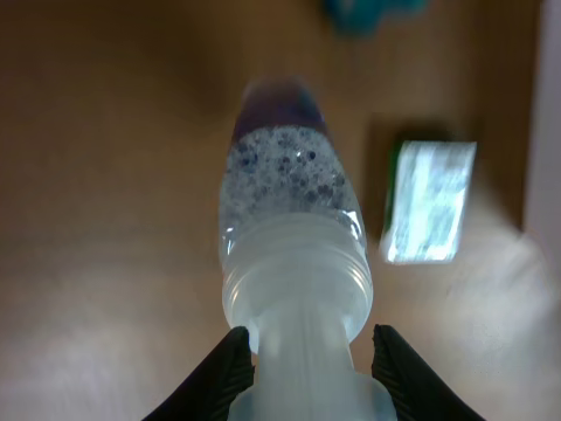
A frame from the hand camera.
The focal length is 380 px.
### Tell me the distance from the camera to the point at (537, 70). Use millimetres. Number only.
257

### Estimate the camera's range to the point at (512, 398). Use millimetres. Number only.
361

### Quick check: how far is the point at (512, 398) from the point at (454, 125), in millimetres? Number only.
290

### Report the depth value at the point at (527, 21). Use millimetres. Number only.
247

